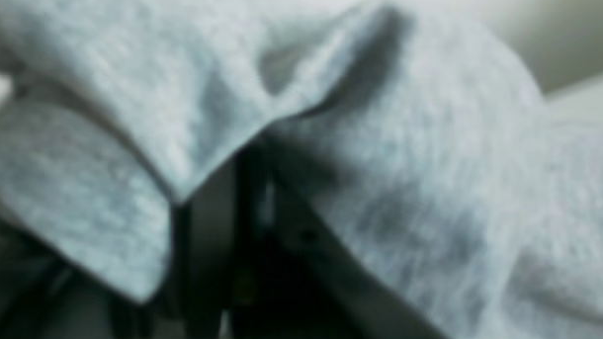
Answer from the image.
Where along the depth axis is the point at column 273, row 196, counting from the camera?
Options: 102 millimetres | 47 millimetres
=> 102 millimetres
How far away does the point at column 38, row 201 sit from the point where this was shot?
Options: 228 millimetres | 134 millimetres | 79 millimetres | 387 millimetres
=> 79 millimetres
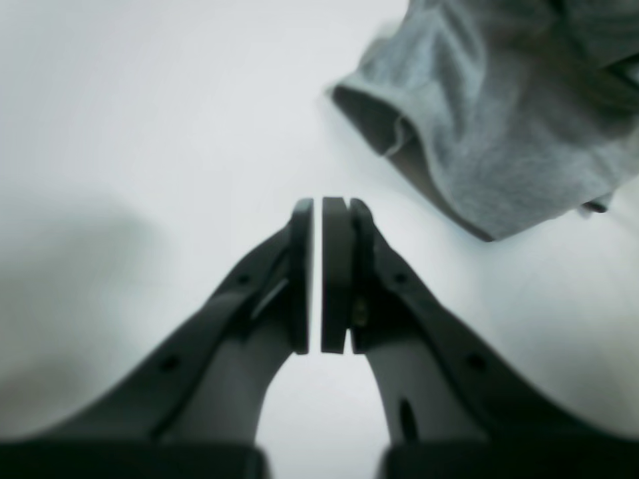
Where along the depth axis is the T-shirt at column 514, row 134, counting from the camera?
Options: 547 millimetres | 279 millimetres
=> 279 millimetres
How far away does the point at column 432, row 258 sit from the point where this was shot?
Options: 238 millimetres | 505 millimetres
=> 238 millimetres
